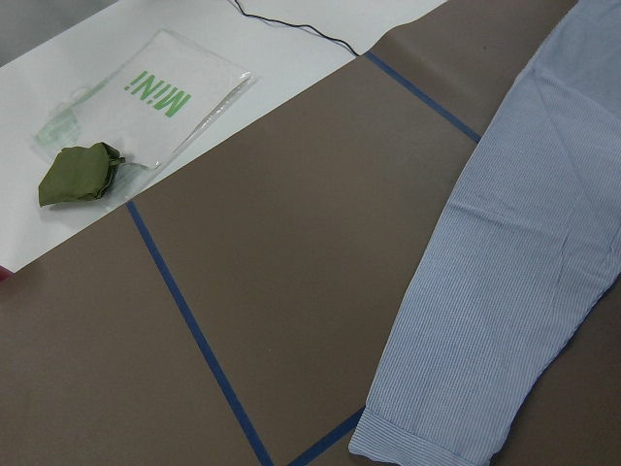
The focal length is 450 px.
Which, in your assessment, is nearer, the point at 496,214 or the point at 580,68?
the point at 496,214

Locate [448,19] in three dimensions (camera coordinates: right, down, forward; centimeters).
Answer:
(20.3, -31.8, 66.5)

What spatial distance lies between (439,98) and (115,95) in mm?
635

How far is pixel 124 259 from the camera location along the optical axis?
56.5 centimetres

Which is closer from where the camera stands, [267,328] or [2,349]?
[267,328]

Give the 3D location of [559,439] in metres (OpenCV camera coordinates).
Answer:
(0.213, 0.175, 0.385)

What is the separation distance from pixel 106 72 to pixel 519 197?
0.842m

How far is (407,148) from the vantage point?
56.6 cm

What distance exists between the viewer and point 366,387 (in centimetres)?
43.7

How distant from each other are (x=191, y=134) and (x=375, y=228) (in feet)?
1.424

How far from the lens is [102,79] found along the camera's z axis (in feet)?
3.038

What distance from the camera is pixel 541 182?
1.663 feet

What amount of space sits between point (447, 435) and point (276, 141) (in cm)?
41.0

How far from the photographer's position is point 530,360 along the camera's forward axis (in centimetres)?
41.8

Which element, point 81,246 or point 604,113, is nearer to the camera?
point 604,113

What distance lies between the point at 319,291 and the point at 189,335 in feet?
0.496

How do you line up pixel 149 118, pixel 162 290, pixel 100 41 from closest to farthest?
pixel 162 290
pixel 149 118
pixel 100 41

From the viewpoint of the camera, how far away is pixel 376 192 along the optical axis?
54.3 centimetres

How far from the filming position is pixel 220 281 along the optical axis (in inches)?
20.65

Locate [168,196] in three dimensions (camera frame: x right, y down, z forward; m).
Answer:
(-0.190, -0.052, 0.603)

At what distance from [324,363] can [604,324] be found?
26.9 centimetres

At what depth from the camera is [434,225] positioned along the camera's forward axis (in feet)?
1.664

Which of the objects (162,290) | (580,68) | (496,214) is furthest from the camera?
(580,68)
